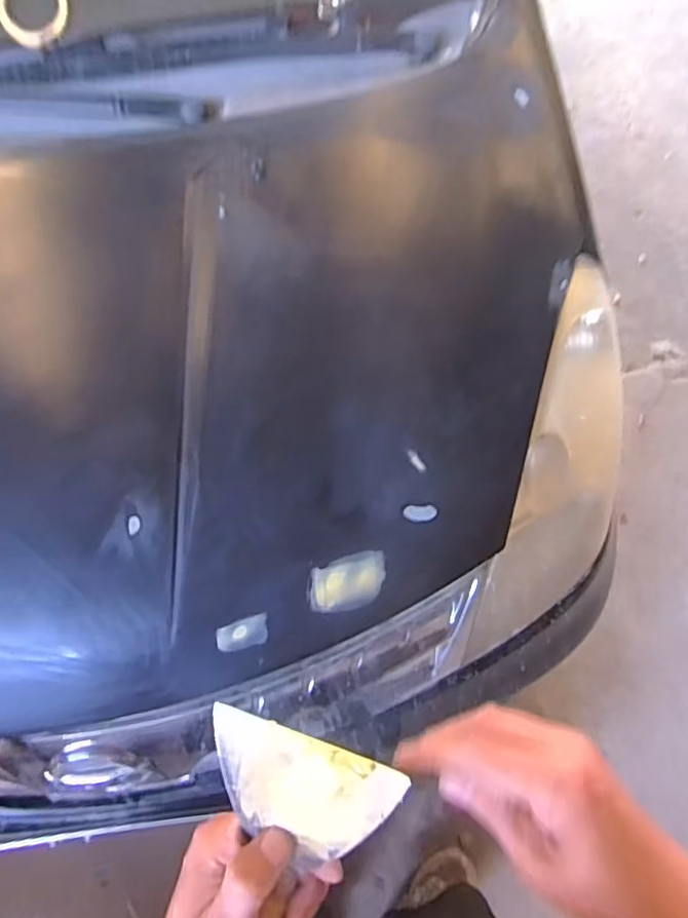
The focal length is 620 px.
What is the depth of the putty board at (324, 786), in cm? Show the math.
Edges: (212, 708), (411, 786)
Real size ≈ 10.7 cm
Size in the image = sqrt((411 - 212)^2 + (786 - 708)^2) = 214 px
Distance = focal length * real size / size in the image = 620 * 10.7 / 214 = 31.0 cm
